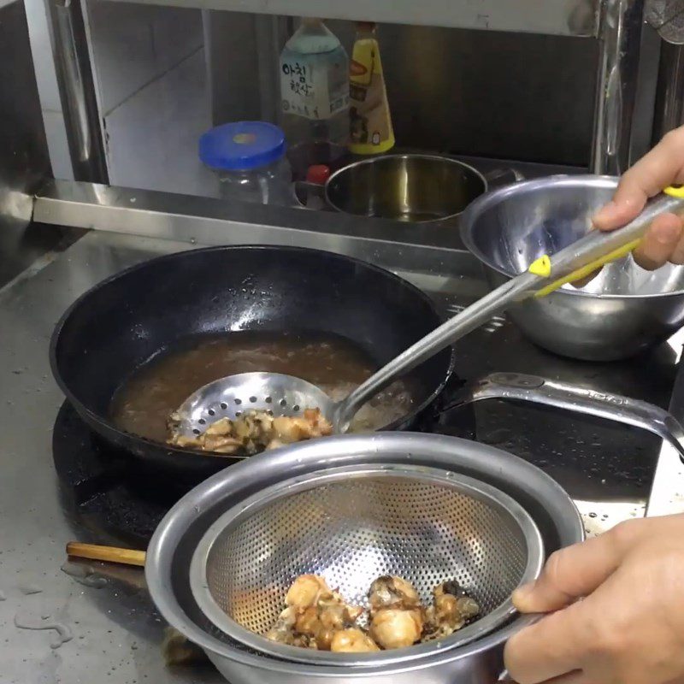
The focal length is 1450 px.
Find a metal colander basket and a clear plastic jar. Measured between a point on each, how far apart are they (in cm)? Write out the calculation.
Metal colander basket: pixel (364, 551), depth ≈ 94.4 cm
Clear plastic jar: pixel (249, 162), depth ≈ 145.1 cm
Gap across the image ≈ 33.4 cm
Depth gap = 145.1 - 94.4 = 50.7 cm
Total distance = √(gap across the image² + depth gap²) = √(33.4² + 50.7²) = 60.7 cm
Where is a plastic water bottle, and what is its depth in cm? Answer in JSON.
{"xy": [315, 85], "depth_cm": 151.9}
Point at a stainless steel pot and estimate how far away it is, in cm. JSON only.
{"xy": [403, 187], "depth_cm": 154.8}
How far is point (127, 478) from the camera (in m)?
1.026
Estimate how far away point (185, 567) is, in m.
0.887
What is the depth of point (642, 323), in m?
1.063
